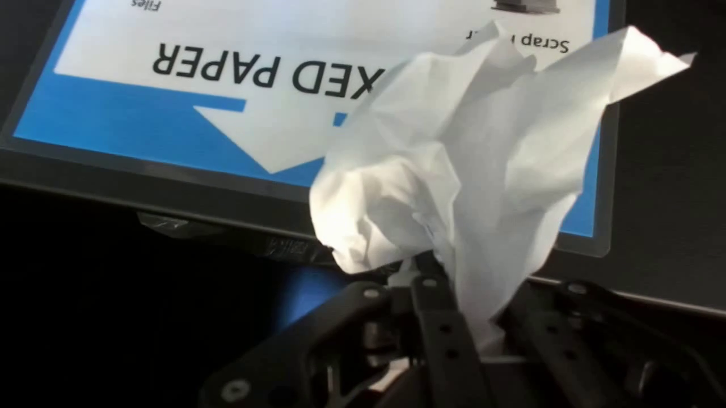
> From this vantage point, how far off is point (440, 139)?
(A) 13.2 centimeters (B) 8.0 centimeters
A
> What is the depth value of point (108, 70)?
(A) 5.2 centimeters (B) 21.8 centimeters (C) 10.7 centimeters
B
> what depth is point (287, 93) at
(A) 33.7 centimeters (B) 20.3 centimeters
B
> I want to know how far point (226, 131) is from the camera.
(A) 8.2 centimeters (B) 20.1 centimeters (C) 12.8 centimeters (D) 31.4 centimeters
B
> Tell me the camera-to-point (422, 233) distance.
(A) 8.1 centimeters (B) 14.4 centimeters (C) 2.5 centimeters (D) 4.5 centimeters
B
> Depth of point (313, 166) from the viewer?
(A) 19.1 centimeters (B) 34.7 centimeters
A
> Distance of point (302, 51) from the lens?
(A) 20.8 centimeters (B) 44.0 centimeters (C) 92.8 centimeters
A
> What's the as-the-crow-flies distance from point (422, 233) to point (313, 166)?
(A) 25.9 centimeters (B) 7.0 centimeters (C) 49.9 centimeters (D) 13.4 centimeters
B
